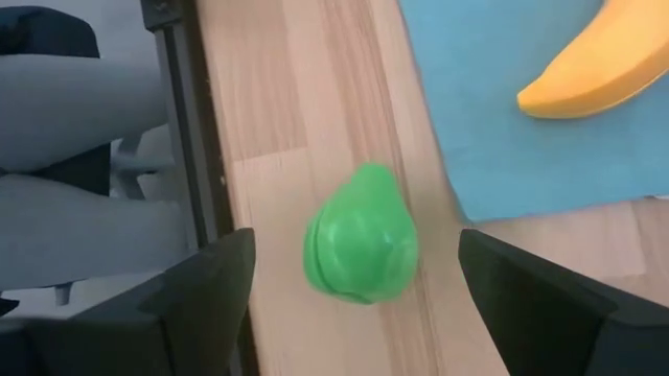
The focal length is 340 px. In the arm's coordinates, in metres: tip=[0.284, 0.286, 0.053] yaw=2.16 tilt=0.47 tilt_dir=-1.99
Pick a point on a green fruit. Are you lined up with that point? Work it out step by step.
Green fruit: at (361, 235)
Where the gripper would land: (375, 237)
Error right in the image ≈ -0.006 m
Error up in the image ≈ 0.000 m
Image right, in the arm's axes = (cos(yaw), sin(yaw)) = (cos(2.16), sin(2.16)) = (-0.556, 0.831)
Image up, in the arm's axes = (-sin(yaw), cos(yaw)) = (-0.831, -0.556)
Move = error right * image right + error up * image up = -0.006 * (-0.556, 0.831) + 0.000 * (-0.831, -0.556) = (0.003, -0.005) m
Goal = tip + move = (0.284, 0.286) + (0.003, -0.005) = (0.287, 0.281) m
Length of the move = sqrt(0.003^2 + (-0.005)^2) = 0.006 m
Lined up (within 0.02 m)? 0.006 < 0.02, so yes
